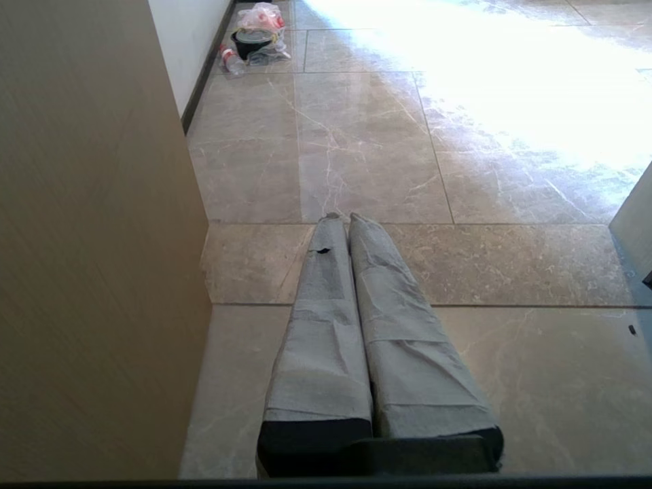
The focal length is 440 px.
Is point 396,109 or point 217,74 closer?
point 396,109

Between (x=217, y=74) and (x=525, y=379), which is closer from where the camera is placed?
(x=525, y=379)

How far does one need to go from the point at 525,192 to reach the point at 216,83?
1133 millimetres

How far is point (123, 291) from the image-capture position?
529 millimetres

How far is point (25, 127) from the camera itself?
1.165 feet

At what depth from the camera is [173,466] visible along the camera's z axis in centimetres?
67.8

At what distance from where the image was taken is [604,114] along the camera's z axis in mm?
1465

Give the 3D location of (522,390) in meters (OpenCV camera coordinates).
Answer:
(0.356, 0.265, 0.813)

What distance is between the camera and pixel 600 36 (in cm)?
189.8

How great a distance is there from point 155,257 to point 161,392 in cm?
19.9

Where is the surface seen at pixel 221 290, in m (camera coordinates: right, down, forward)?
(-0.231, 0.101, 0.965)

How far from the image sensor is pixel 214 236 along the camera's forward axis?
1080mm

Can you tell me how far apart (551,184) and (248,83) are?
107.4 centimetres

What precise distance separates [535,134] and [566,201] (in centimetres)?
31.9

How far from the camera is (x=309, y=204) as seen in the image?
1161 mm

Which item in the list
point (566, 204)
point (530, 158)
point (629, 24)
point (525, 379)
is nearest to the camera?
point (525, 379)

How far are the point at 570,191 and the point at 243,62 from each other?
4.027 feet

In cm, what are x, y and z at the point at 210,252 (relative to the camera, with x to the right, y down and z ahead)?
(-27.5, 2.0, 103.9)

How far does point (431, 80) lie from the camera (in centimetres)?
163.6

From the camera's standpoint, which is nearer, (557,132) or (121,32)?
(121,32)

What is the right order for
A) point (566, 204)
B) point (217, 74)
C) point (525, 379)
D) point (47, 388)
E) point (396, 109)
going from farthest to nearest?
1. point (217, 74)
2. point (396, 109)
3. point (566, 204)
4. point (525, 379)
5. point (47, 388)

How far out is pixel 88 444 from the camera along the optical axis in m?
0.441

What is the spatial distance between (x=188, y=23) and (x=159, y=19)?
288 mm
